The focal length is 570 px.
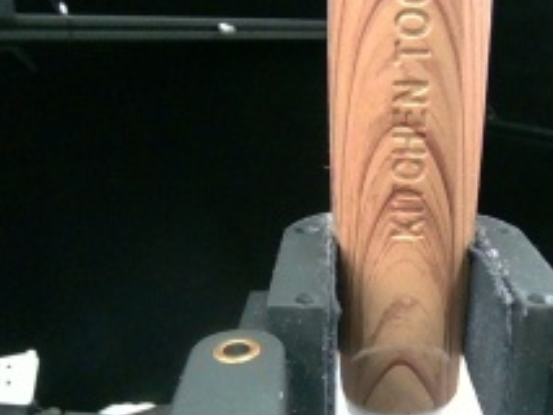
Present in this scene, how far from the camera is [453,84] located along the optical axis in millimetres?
84

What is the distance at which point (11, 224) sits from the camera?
3.627ft

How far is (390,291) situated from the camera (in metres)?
0.09

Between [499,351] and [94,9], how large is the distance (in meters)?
1.14

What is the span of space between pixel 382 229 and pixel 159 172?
1.13m

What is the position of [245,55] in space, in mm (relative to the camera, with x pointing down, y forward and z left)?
(-313, 1215, 58)

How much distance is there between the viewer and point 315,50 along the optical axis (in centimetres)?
128.4

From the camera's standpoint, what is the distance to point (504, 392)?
74 mm

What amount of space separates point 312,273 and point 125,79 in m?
1.11

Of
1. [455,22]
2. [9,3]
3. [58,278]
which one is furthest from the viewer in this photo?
[58,278]

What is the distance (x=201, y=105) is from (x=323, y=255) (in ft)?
3.74

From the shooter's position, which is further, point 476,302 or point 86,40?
point 86,40

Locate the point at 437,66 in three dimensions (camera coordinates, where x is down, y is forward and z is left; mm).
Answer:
(-21, 83, -24)

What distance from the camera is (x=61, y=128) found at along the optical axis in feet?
3.62

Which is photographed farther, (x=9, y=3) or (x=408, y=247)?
(x=9, y=3)

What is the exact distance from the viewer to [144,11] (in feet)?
3.71

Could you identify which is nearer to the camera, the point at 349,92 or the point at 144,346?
the point at 349,92

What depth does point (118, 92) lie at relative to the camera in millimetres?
1128

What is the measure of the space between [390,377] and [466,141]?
0.138 ft

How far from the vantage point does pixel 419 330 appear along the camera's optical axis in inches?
3.61

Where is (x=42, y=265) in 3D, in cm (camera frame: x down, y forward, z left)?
(11.4, 114.3, 43.5)

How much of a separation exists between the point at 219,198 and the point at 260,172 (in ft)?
0.36

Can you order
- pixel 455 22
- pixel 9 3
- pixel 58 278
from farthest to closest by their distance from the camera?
pixel 58 278, pixel 9 3, pixel 455 22
